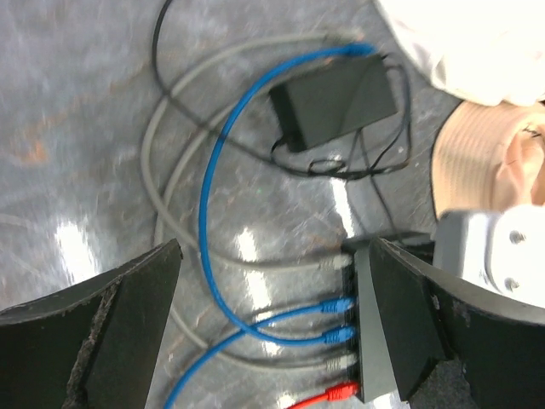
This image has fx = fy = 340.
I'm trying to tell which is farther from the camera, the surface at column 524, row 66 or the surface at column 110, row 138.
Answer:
surface at column 524, row 66
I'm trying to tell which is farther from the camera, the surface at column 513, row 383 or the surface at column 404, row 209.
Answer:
surface at column 404, row 209
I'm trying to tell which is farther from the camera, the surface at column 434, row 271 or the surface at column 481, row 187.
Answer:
surface at column 481, row 187
